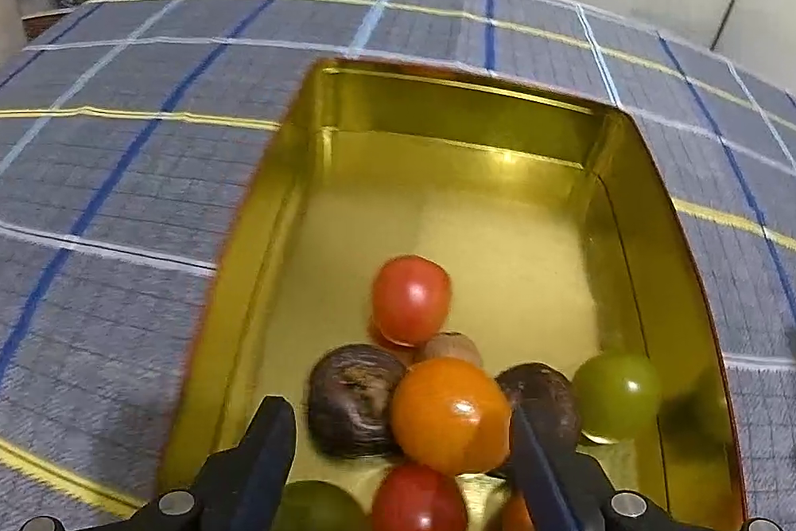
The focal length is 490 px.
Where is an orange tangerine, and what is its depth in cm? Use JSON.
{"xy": [450, 415], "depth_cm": 13.3}
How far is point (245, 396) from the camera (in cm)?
17.3
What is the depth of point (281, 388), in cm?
17.7
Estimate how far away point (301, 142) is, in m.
0.23
